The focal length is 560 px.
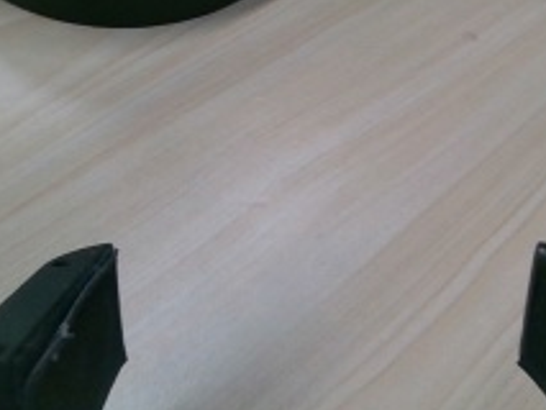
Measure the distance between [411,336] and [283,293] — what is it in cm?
4.1

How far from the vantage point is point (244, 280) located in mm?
170

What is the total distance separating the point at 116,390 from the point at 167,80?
0.11 m

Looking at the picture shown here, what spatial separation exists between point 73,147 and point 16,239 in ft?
0.12

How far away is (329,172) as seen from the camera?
19.4cm

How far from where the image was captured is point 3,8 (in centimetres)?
21.3

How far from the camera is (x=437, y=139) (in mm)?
208

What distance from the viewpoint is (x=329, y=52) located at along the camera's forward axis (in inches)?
8.81

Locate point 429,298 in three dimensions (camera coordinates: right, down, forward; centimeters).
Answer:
(4.9, 3.0, 17.4)

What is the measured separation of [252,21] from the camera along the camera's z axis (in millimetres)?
227

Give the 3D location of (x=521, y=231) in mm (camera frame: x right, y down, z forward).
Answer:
(86, 9, 192)

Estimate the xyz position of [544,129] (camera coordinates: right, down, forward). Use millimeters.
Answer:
(105, -29, 218)

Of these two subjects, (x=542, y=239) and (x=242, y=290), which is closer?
(x=242, y=290)

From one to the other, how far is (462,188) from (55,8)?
163mm

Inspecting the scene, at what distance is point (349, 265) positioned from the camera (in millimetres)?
177

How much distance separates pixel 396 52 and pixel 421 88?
0.02 meters

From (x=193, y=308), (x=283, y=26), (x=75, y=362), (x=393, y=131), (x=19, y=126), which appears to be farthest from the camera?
(x=283, y=26)

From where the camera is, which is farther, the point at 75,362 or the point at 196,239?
the point at 196,239

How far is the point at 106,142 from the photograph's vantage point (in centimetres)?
18.9

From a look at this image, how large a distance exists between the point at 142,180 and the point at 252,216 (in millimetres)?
38

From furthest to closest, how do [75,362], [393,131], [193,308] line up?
[393,131] > [193,308] > [75,362]

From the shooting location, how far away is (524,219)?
7.67 inches

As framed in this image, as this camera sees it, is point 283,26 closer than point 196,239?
No
